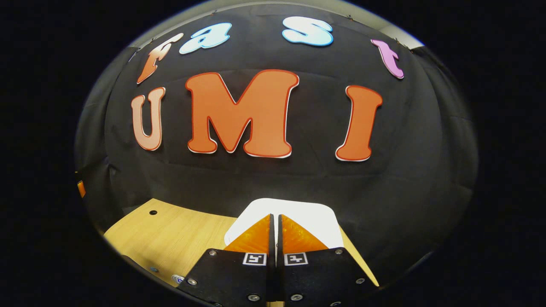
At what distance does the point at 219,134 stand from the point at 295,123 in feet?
0.803

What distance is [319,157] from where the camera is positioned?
0.451 metres

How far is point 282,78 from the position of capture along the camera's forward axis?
344 millimetres

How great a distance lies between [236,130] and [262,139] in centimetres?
8.9

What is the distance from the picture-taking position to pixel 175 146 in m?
0.432

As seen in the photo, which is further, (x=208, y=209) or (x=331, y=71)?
(x=208, y=209)

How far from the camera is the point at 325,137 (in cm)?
42.1

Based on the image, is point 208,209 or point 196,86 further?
point 208,209

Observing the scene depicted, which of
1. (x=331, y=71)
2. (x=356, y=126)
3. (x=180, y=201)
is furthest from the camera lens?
(x=180, y=201)

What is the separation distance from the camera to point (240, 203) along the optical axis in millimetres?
528

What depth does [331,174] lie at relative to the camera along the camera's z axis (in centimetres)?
48.0

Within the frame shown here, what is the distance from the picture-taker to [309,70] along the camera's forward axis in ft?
1.094

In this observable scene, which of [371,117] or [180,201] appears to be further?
[180,201]

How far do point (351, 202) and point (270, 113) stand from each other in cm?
54.5

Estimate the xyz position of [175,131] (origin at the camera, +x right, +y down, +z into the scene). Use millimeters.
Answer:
(-369, -106, 405)

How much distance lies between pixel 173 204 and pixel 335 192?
31.52 inches

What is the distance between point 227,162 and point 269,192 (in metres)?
0.206

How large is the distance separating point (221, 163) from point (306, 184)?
1.081 feet

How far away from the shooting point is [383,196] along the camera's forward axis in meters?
0.431

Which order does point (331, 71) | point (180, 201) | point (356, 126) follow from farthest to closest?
point (180, 201)
point (356, 126)
point (331, 71)

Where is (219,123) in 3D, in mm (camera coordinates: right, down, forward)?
(-173, -119, 399)

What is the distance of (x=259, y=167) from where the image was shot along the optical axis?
0.468 m

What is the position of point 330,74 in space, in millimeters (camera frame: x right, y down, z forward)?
(180, -298, 336)
